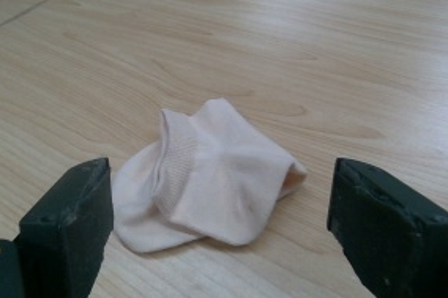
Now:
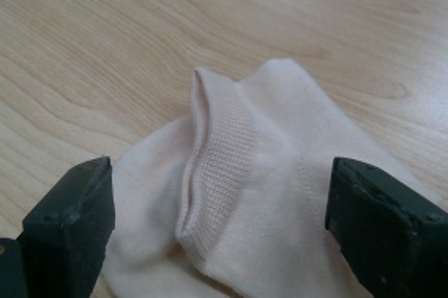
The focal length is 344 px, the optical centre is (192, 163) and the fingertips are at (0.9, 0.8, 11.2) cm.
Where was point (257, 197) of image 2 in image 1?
[199, 176]
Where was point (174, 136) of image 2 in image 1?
[153, 152]
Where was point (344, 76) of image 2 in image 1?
[264, 105]
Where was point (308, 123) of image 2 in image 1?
[229, 133]
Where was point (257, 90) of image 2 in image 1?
[202, 119]
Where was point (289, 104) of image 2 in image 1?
[219, 124]
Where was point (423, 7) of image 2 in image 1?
[320, 55]
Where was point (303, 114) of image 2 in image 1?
[227, 128]
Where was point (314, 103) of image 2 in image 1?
[234, 121]
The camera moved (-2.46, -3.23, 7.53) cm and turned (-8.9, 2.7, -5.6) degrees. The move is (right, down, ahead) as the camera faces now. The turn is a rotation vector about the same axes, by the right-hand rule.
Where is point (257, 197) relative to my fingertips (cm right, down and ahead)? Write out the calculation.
Match in image 1: (199, 176)
Lens distortion: small
Corrected for the turn = (199, 176) rotated by (8.9, -2.7, 5.6) degrees = (184, 122)
Disparity in y = 122 - 197 = -75 px
Pixels from centre = 122 - 163 = -41 px
Depth = (focal length × move down - pixels from centre × move ahead) / disparity = (344 × (-3.23) - (-41) × 7.53) / (-75) = (-1111.12 - (-308.73)) / (-75) = -802.39 / (-75) = 10.7 cm
Right of the camera = (x - centre x) × depth / focal length = (257 - 192) × 10.7 / 344 = 2.0 cm
Down from the camera = (y - centre y) × depth / focal length = (197 - 163) × 10.7 / 344 = 1.1 cm
From the fingertips = (right, down, depth) - fingertips = (2.0, 1.1, 10.7) - (0.9, 0.8, 11.2) = (1.1, 0.3, -0.5) cm
Between the fingers? yes
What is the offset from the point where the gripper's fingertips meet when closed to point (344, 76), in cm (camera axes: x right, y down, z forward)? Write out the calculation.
Match in image 1: (264, 105)
Lens distortion: small
Corrected for the turn = (264, 105) rotated by (8.9, -2.7, 5.6) degrees = (258, 56)
Disparity in x = 258 - 344 = -86 px
Pixels from centre = 258 - 192 = 66 px
Depth = (focal length × move right - pixels from centre × move ahead) / disparity = (344 × (-2.46) - 66 × 7.53) / (-86) = (-846.24 - 496.98) / (-86) = -1343.22 / (-86) = 15.6 cm
Right of the camera = (x - centre x) × depth / focal length = (344 - 192) × 15.6 / 344 = 6.9 cm
Down from the camera = (y - centre y) × depth / focal length = (76 - 163) × 15.6 / 344 = -3.9 cm
From the fingertips = (right, down, depth) - fingertips = (6.9, -3.9, 15.6) - (0.9, 0.8, 11.2) = (6.0, -4.7, 4.4) cm
Between the fingers? no
